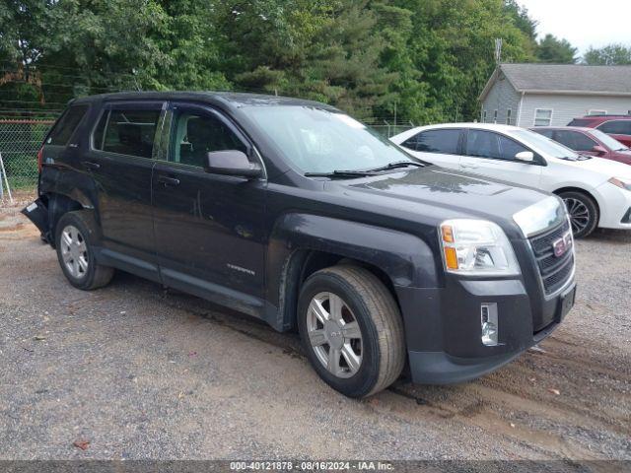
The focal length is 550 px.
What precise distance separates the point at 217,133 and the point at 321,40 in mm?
20828

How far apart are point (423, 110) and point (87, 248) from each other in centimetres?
3075

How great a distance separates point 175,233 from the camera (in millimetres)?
4430

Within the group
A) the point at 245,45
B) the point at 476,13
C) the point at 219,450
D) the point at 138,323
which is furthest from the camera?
the point at 476,13

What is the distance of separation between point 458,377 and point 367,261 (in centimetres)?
84

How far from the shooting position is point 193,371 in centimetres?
390

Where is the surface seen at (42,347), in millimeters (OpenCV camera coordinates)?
(-2129, 866, 4309)

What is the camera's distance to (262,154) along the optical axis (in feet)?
12.7

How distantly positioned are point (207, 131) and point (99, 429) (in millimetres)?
2274

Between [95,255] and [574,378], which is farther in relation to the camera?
[95,255]

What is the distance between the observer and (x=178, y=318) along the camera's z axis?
4891mm

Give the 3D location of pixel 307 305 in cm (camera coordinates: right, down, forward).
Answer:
(-5, 46, 362)

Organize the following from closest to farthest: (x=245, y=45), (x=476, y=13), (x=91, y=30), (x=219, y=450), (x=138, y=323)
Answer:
1. (x=219, y=450)
2. (x=138, y=323)
3. (x=91, y=30)
4. (x=245, y=45)
5. (x=476, y=13)

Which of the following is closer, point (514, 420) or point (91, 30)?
point (514, 420)

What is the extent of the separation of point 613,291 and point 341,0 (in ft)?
74.9

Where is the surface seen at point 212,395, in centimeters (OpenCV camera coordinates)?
(-67, 103, 358)

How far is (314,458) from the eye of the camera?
9.65 feet

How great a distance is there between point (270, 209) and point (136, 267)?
1775 mm

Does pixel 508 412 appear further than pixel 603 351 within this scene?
No

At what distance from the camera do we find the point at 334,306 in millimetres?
3469

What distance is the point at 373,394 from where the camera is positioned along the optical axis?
11.5ft

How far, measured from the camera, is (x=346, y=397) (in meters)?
3.54

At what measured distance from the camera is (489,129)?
8.66m
